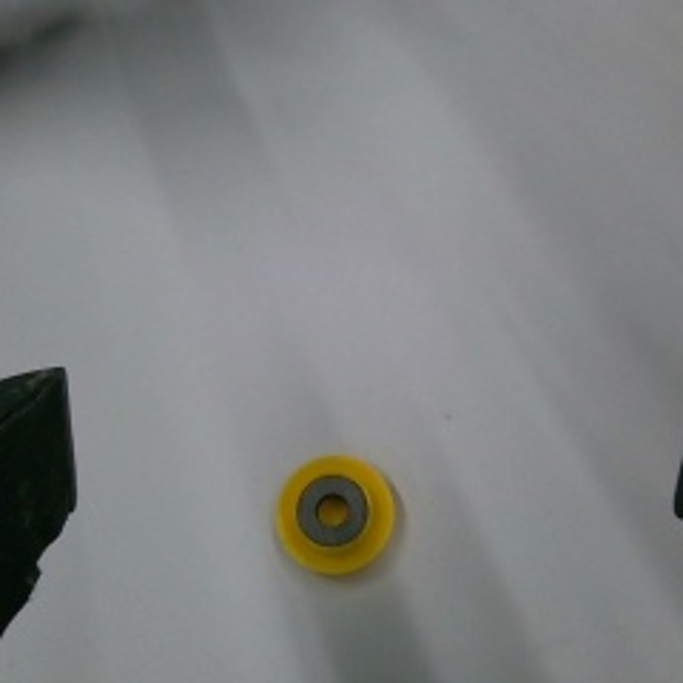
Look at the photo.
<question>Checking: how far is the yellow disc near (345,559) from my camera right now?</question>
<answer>Somewhere near 5.9 in.</answer>
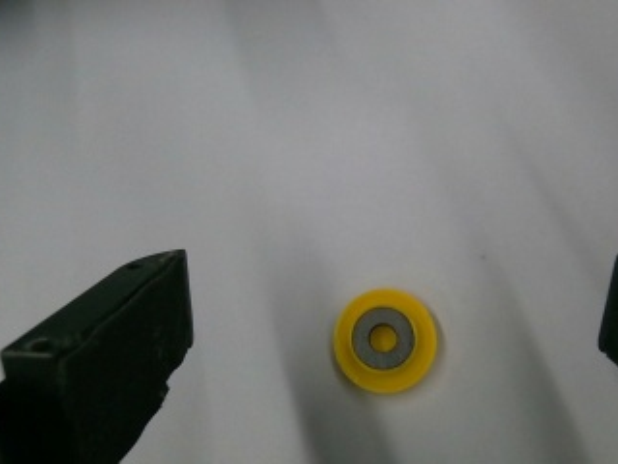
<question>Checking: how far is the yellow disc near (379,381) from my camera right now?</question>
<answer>Somewhere near 4.6 in.</answer>
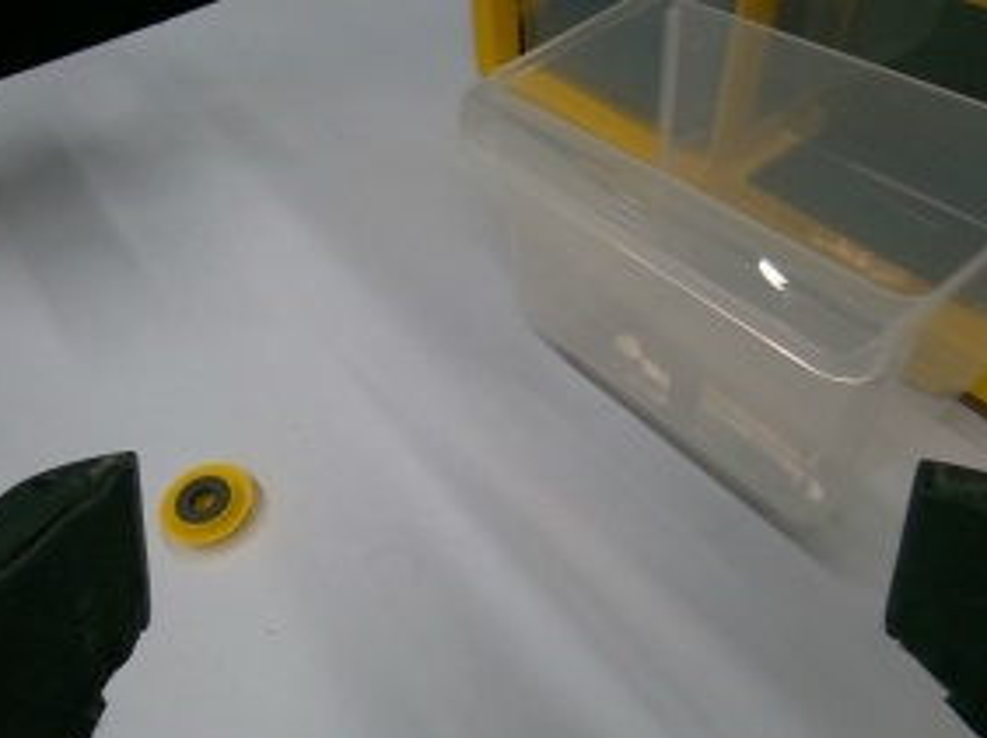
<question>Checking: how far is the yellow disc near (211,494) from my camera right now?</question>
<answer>Somewhere near 9.7 in.</answer>
